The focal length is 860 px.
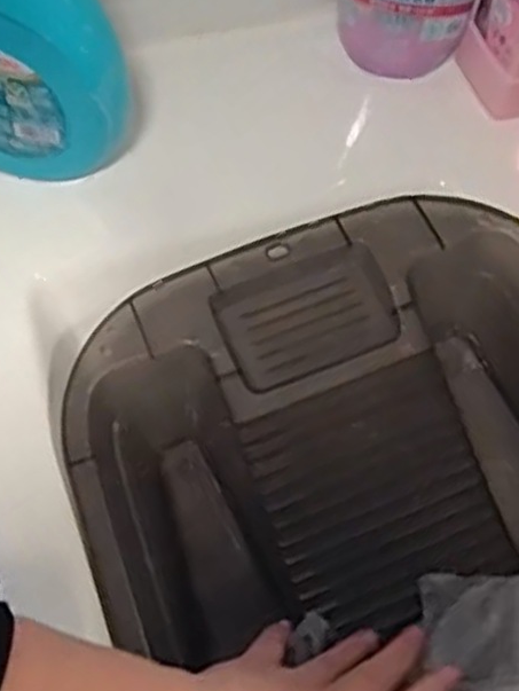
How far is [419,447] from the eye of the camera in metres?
0.548

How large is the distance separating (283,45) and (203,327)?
0.262 metres

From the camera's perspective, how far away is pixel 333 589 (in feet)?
1.779

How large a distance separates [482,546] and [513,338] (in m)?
0.146

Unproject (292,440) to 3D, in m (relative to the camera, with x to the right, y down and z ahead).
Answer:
(0.020, 0.056, 0.539)

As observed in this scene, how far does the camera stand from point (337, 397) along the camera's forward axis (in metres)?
0.543

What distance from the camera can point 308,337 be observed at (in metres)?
0.562

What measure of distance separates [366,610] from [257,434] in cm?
12.1

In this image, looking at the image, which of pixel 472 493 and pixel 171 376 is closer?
pixel 472 493

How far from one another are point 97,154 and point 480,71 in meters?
0.314

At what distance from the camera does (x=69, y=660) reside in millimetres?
349

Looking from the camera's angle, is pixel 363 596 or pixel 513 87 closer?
pixel 363 596

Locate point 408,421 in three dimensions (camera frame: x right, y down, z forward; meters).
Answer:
(0.092, 0.044, 0.547)

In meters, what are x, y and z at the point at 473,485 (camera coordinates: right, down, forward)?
(0.131, 0.083, 0.553)

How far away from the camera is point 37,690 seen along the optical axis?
0.331 m

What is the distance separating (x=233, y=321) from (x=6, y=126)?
204mm

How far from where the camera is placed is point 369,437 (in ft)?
1.791

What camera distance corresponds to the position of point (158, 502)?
2.031 feet

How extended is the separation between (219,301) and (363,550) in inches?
6.86

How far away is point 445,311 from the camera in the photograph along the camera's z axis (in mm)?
615

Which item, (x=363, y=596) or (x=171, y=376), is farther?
(x=171, y=376)
